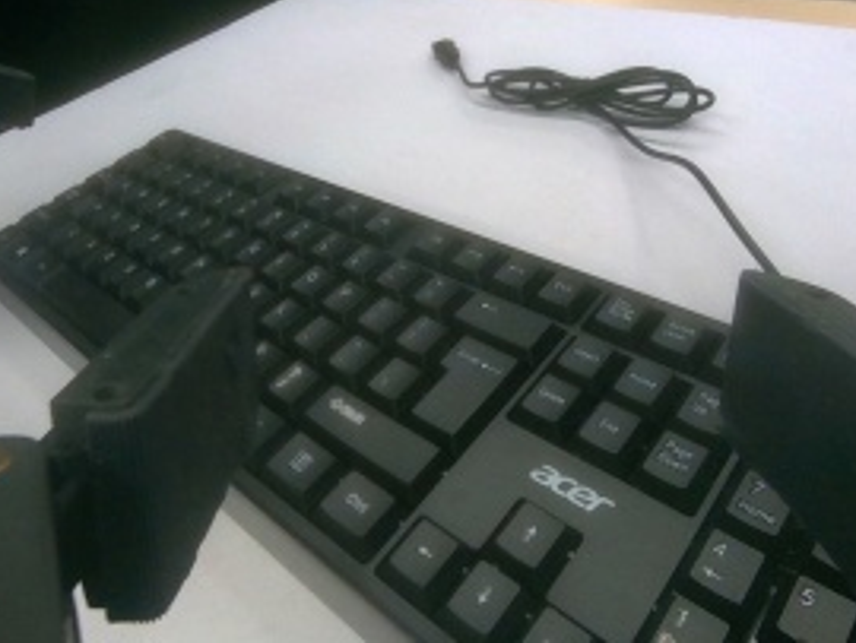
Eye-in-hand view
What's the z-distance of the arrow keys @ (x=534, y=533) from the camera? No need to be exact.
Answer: The distance between the lens and the arrow keys @ (x=534, y=533) is 7 in.
